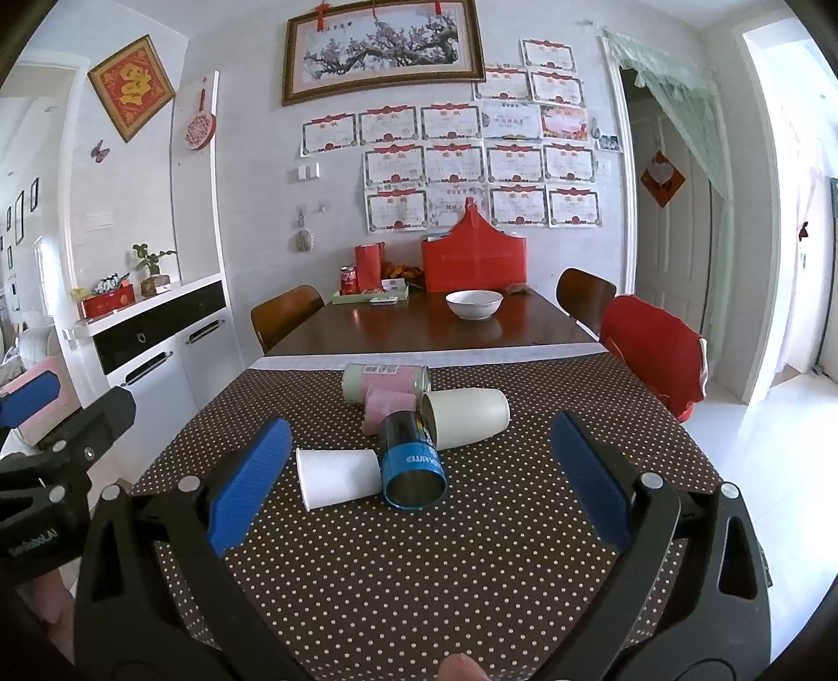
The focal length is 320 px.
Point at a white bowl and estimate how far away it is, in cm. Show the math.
Location: (464, 308)
Opposite edges: (448, 305), (499, 305)
Apparent size = 499 - 448 = 51 px
Real size: about 14.9 cm
Depth = focal length * real size / apparent size = 320 * 14.9 / 51 = 93.5 cm
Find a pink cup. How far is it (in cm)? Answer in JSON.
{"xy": [382, 403], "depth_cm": 43.4}
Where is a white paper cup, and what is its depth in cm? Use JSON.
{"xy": [461, 417], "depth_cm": 37.7}
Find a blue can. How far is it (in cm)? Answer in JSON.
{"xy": [414, 481], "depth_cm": 31.4}
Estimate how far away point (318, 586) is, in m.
0.213
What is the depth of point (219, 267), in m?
1.476
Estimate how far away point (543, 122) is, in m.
1.218
